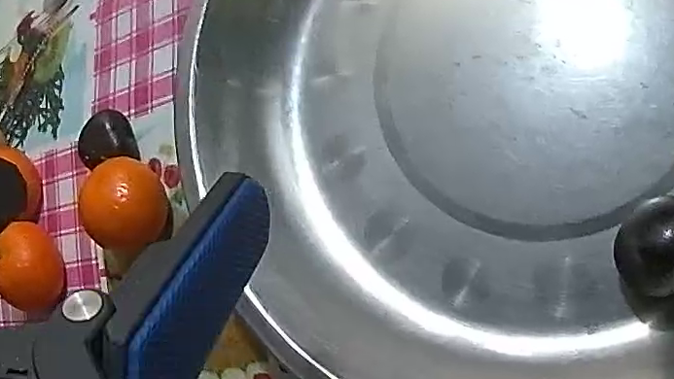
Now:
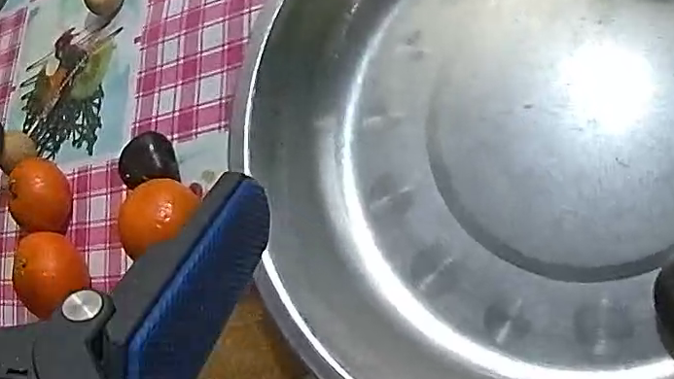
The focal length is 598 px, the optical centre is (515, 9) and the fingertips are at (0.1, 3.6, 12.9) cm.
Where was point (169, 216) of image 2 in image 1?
[126, 196]
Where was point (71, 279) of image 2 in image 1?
[46, 268]
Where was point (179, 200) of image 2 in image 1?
[136, 179]
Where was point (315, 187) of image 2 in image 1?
[264, 155]
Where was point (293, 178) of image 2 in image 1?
[241, 147]
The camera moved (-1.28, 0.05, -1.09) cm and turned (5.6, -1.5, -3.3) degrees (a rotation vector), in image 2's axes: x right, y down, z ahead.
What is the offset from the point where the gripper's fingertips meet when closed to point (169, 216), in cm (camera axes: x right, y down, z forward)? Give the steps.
In image 1: (126, 196)
Lens distortion: too large to triangulate
Estimated depth ≈ 17.6 cm
Right of the camera ≈ -12.2 cm
Down from the camera ≈ 7.3 cm
From the fingertips = (right, down, depth) − fingertips = (-12.2, 7.3, 17.6) − (0.1, 3.6, 12.9) = (-12.3, 3.7, 4.7) cm
Would the fingertips close on that exact spot? no
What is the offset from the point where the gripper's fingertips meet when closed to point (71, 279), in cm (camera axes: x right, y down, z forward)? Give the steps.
In image 1: (46, 268)
Lens distortion: too large to triangulate
Estimated depth ≈ 17.3 cm
Right of the camera ≈ -17.9 cm
Down from the camera ≈ 10.9 cm
From the fingertips = (right, down, depth) − fingertips = (-17.9, 10.9, 17.3) − (0.1, 3.6, 12.9) = (-18.0, 7.3, 4.4) cm
Would the fingertips close on that exact spot? no
